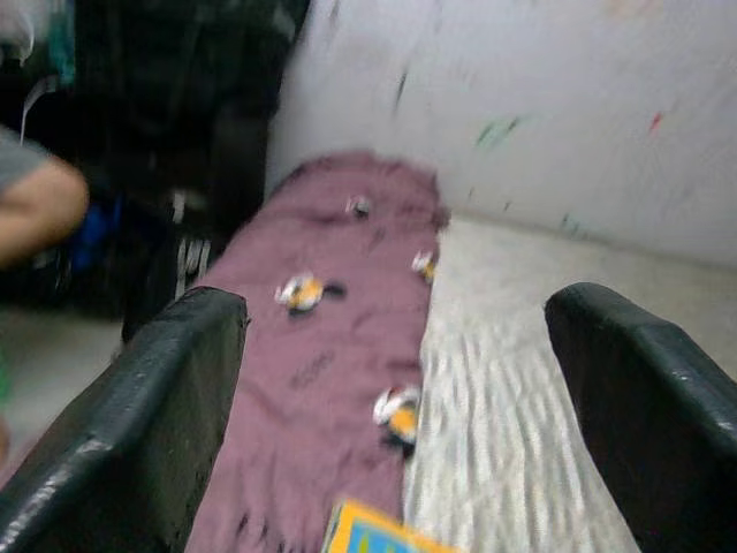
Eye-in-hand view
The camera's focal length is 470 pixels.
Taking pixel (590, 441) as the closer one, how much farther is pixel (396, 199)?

1.183 m.

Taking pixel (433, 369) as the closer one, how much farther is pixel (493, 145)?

0.619 m.

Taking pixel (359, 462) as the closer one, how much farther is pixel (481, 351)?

0.274 m.

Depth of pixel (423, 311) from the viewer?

0.884 m.

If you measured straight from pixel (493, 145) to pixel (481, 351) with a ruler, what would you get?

0.766 m.

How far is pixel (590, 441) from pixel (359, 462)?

0.495 m.

